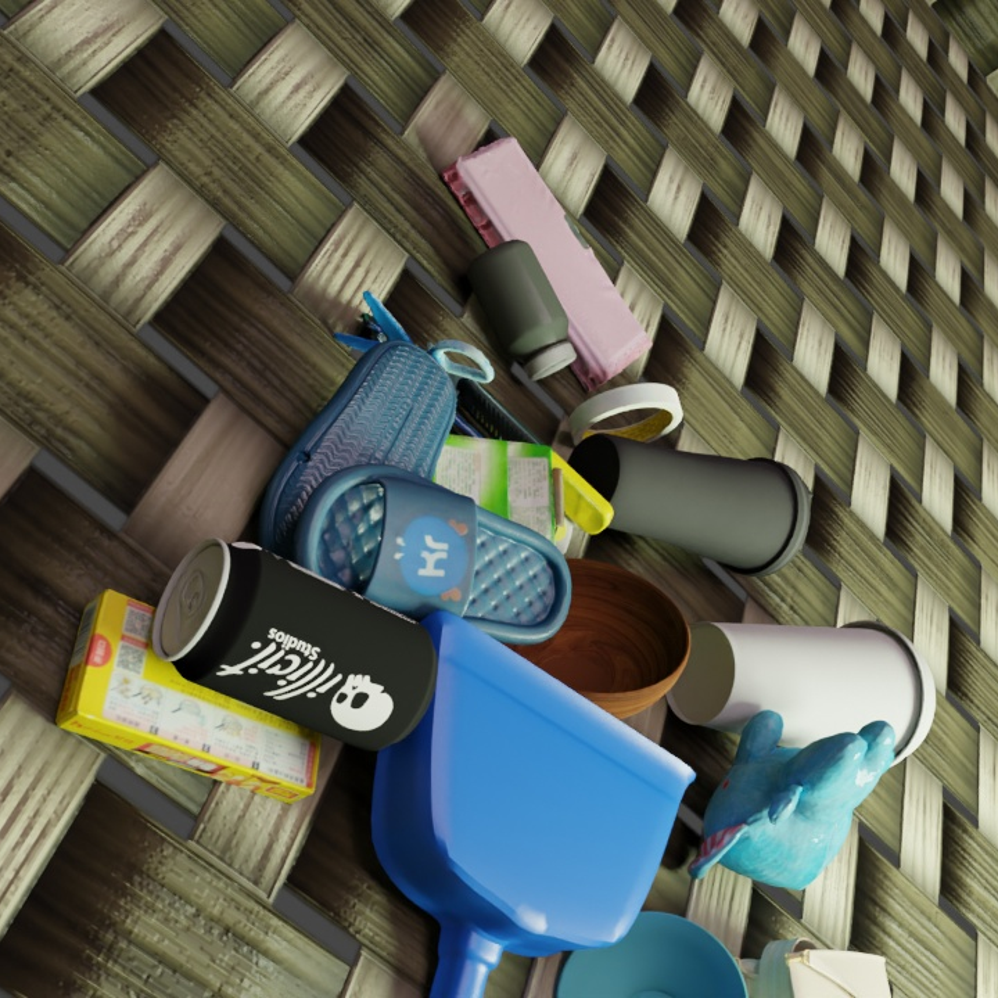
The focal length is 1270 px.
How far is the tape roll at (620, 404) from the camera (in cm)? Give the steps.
Edge pixels: (568, 416), (683, 415)
True span parallel to the image plane ≈ 9.6 cm
Span in the image = √((683 - 568)² + (416 - 415)²) = 115 px
Distance = focal length · true span / span in the image = 1270 · 9.6 / 115 = 106.0 cm
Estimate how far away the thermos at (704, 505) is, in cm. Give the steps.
Edge pixels: (568, 462), (811, 499)
True span parallel to the image plane ≈ 20.9 cm
Span in the image = √((811 - 568)² + (499 - 462)²) = 246 px
Distance = focal length · true span / span in the image = 1270 · 20.9 / 246 = 107.9 cm
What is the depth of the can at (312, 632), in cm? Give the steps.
Edge pixels: (166, 584), (428, 707)
True span parallel to the image plane ≈ 16.1 cm
Span in the image = √((428 - 166)² + (707 - 584)²) = 289 px
Distance = focal length · true span / span in the image = 1270 · 16.1 / 289 = 70.8 cm
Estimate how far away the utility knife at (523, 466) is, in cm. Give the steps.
Edge pixels: (432, 346), (593, 535)
True span parallel to the image plane ≈ 19.2 cm
Span in the image = √((593 - 432)² + (535 - 346)²) = 248 px
Distance = focal length · true span / span in the image = 1270 · 19.2 / 248 = 98.3 cm
